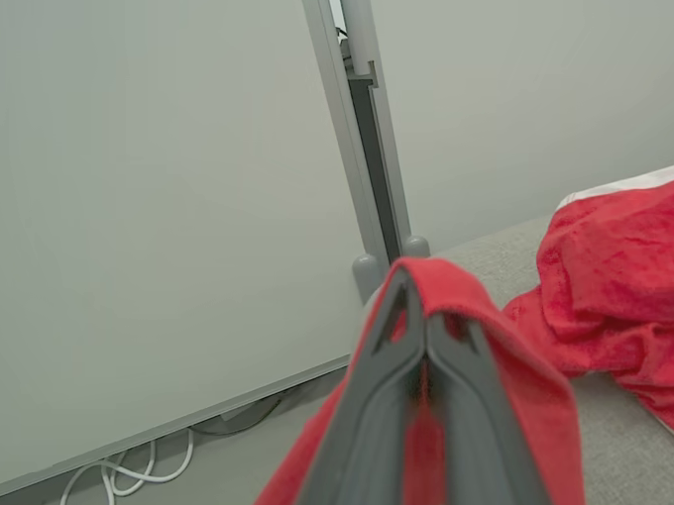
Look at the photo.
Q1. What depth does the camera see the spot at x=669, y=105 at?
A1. Approx. 72.4 cm

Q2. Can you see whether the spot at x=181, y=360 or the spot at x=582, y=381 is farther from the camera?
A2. The spot at x=181, y=360

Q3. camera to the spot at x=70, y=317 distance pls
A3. Approx. 66.5 cm

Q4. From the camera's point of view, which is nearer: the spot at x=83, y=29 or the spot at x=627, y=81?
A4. The spot at x=83, y=29

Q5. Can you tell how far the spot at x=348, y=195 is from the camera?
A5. Approx. 67.4 cm

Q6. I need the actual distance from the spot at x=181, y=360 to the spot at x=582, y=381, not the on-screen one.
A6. Approx. 59.3 cm

